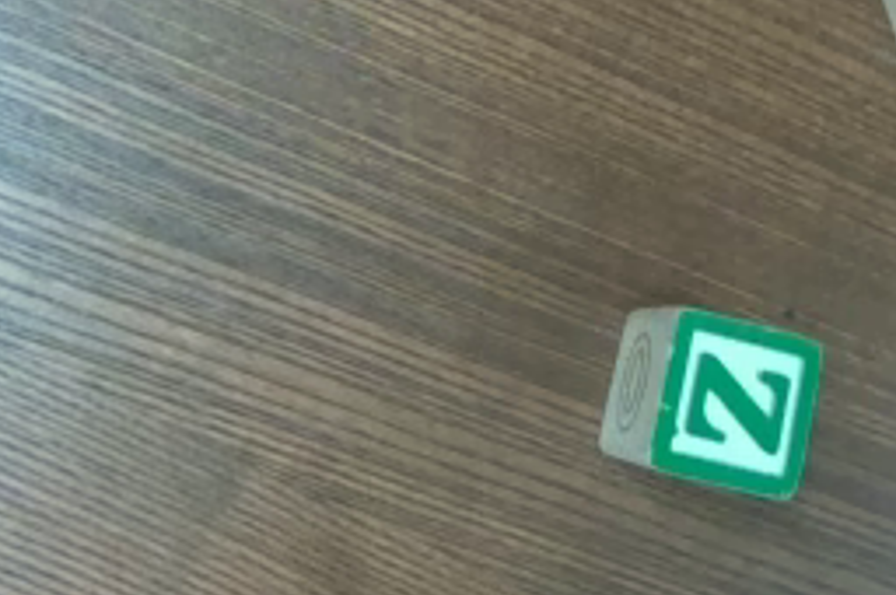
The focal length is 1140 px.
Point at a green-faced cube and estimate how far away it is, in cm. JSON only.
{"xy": [712, 397], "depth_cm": 20.8}
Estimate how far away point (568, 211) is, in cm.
24.3
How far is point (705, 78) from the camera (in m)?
0.254
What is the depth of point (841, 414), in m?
0.246
